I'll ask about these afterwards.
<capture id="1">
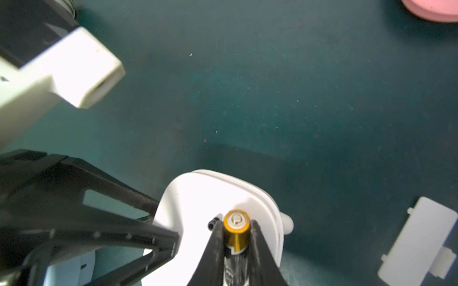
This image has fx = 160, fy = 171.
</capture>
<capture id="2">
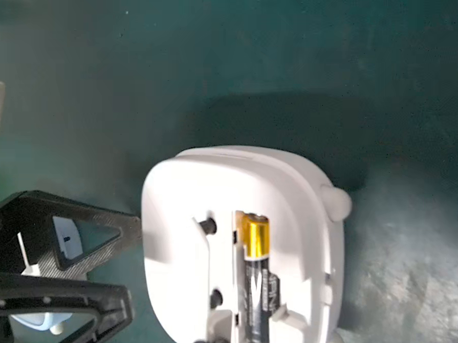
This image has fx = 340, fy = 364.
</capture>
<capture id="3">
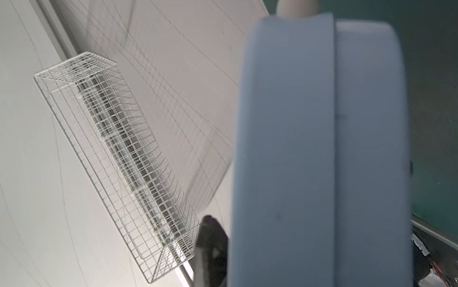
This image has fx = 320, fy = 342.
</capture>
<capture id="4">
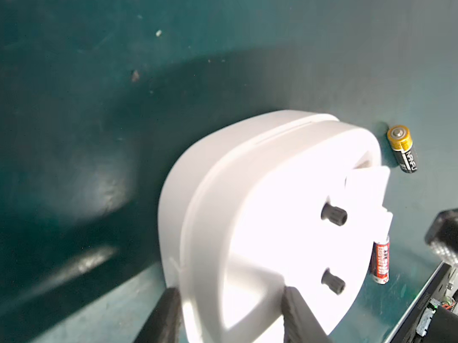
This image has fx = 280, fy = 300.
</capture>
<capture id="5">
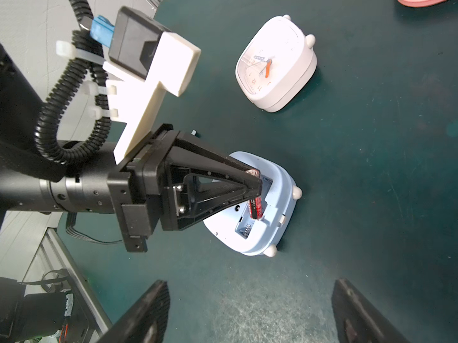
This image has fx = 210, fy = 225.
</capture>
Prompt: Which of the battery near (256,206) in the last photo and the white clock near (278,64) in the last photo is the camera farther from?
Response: Measured from the camera, the farther of the battery near (256,206) in the last photo and the white clock near (278,64) in the last photo is the white clock.

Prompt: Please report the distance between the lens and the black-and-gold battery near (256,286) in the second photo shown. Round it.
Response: The black-and-gold battery near (256,286) in the second photo shown lies at roughly 0.14 m from the camera.

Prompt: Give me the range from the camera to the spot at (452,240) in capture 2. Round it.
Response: The spot at (452,240) in capture 2 sits 0.13 m from the camera.

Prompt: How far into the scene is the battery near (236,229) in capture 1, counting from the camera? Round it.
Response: The estimated depth of the battery near (236,229) in capture 1 from the camera is 0.07 m.

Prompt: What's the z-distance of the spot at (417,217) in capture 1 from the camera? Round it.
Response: The spot at (417,217) in capture 1 has a depth from the camera of 0.11 m.

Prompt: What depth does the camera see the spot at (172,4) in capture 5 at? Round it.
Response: The spot at (172,4) in capture 5 lies at roughly 0.65 m from the camera.

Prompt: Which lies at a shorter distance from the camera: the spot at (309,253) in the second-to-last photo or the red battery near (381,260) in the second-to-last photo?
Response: Of the spot at (309,253) in the second-to-last photo and the red battery near (381,260) in the second-to-last photo, the lower depth value goes to the spot at (309,253) in the second-to-last photo.

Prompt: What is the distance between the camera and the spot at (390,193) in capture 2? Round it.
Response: Along the camera's viewing axis, the spot at (390,193) in capture 2 is 0.14 m out.

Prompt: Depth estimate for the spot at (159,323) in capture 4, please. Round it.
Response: The spot at (159,323) in capture 4 sits 0.08 m from the camera.

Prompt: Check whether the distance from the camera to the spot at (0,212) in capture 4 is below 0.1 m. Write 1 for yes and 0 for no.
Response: 1

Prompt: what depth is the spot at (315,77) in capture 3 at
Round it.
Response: The distance from the camera to the spot at (315,77) in capture 3 is 0.07 m.

